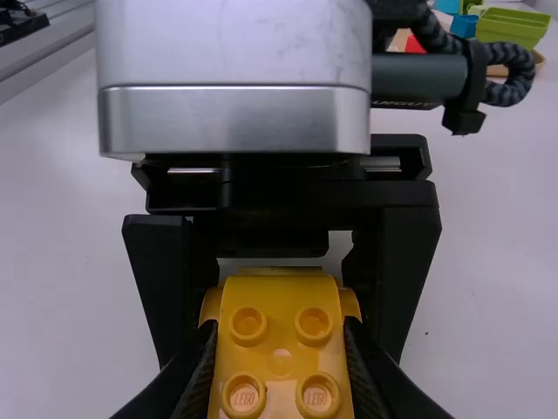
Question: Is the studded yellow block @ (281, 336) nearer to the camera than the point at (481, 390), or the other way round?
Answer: Comparing how far the point at (481, 390) and the studded yellow block @ (281, 336) are from the camera, the nearer is the studded yellow block @ (281, 336).

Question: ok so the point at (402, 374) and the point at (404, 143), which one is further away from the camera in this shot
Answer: In terms of distance to the camera, between the point at (402, 374) and the point at (404, 143) the larger belongs to the point at (404, 143).

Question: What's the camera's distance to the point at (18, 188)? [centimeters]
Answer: The distance between the camera and the point at (18, 188) comes out to 21.3 cm.

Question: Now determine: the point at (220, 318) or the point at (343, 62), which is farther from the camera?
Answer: Ranking the point at (220, 318) and the point at (343, 62) by depth, the farther comes out as the point at (220, 318).

